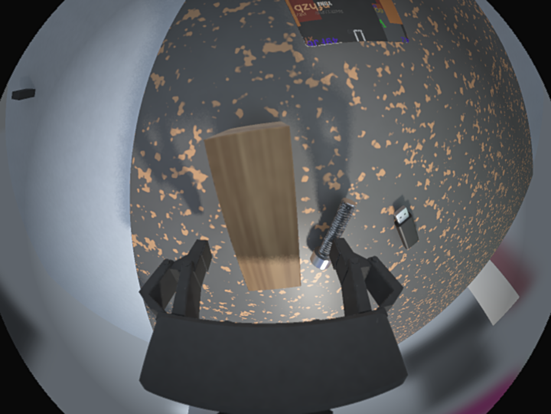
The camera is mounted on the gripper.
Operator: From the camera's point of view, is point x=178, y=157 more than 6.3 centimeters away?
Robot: yes
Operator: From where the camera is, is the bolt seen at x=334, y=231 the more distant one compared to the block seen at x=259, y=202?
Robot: yes
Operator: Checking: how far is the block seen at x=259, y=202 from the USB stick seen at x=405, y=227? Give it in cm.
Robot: 14.1
